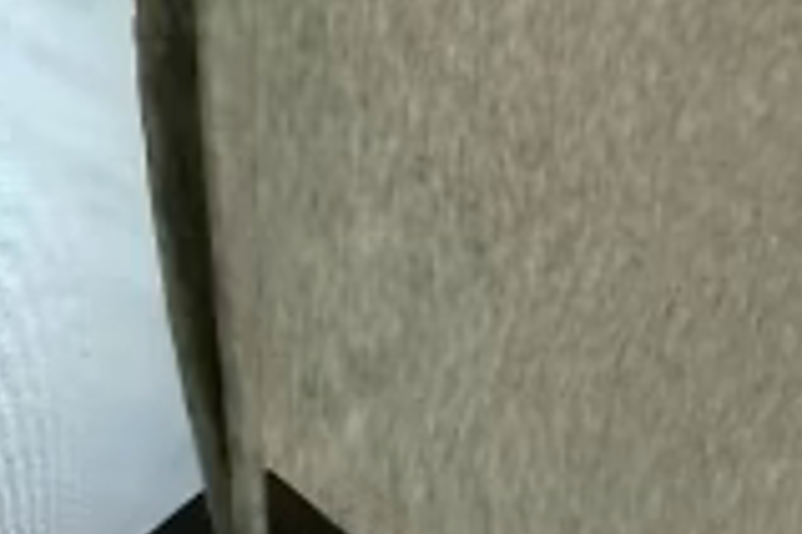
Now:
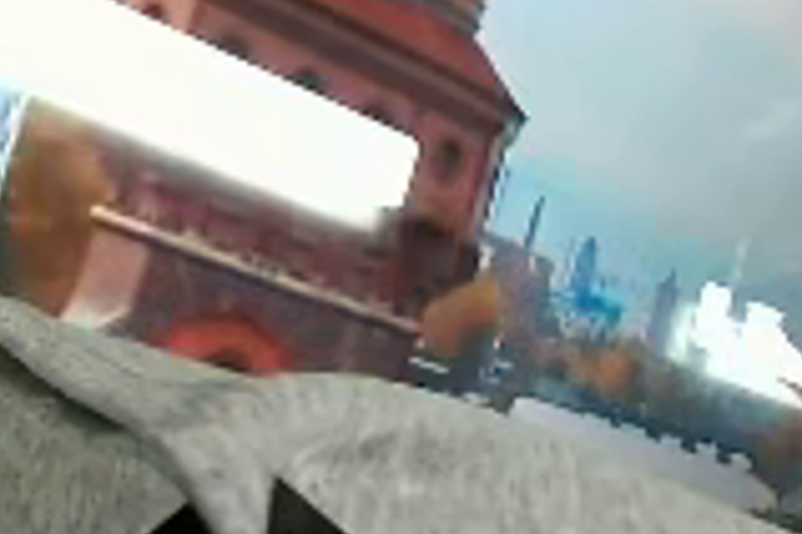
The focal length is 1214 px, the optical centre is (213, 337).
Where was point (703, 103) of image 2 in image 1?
out of view
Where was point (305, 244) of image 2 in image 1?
out of view
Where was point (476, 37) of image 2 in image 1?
out of view
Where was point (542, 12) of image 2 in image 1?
out of view
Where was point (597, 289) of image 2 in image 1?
out of view
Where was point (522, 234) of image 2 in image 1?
out of view
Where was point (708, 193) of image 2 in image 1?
out of view
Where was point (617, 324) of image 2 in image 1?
out of view
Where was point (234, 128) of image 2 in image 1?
out of view
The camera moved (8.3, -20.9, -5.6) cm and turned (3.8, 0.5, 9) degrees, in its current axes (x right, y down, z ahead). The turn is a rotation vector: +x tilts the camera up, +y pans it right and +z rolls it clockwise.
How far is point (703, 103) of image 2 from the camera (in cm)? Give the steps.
Same point in image 1: out of view, so can't triangulate
Depth by eye ~ 40.7 cm
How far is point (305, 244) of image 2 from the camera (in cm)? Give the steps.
Same point in image 1: out of view, so can't triangulate
Depth by eye ~ 34.3 cm
